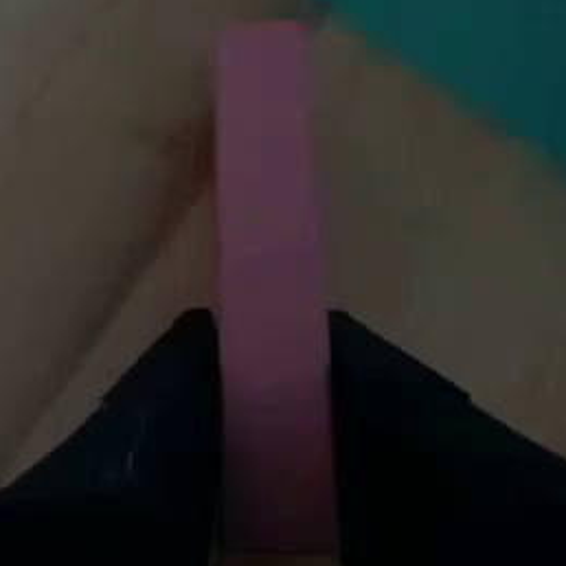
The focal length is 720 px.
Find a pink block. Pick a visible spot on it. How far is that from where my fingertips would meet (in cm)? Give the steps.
Where the fingertips would meet: at (265, 340), depth ~ 10.9 cm
Pink block: at (281, 496), depth ~ 8.5 cm
Ahead = object depth - fingertip depth = 8.5 - 10.9 = -2.4 cm
Right of the fingertips ~ 0.0 cm
Down from the fingertips ~ 1.5 cm
Distance = sqrt(ahead**2 + right**2 + down**2) = sqrt((-2.4)**2 + 0.0**2 + 1.5**2) = 2.8 cm
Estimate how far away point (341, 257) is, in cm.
12.0
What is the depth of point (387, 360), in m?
0.087
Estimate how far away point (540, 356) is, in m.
0.116
